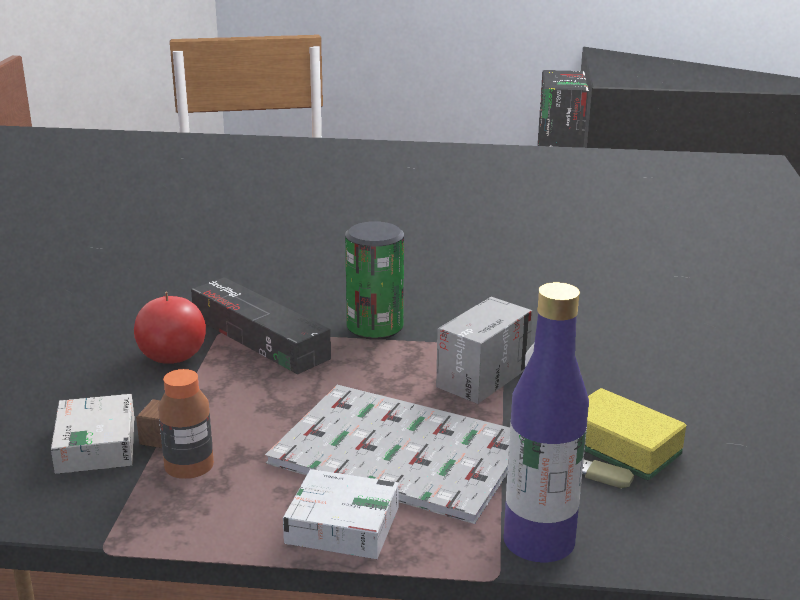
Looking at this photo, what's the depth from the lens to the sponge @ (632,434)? The camera sees the sponge @ (632,434) at a depth of 0.97 metres.
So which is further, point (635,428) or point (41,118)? Comparing how far point (635,428) and point (41,118) are from the camera, the farther is point (41,118).
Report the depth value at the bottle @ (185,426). Seen from the camera, the bottle @ (185,426) lies at a depth of 0.94 metres.
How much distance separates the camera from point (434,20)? The camera is separated from point (434,20) by 3.82 metres.
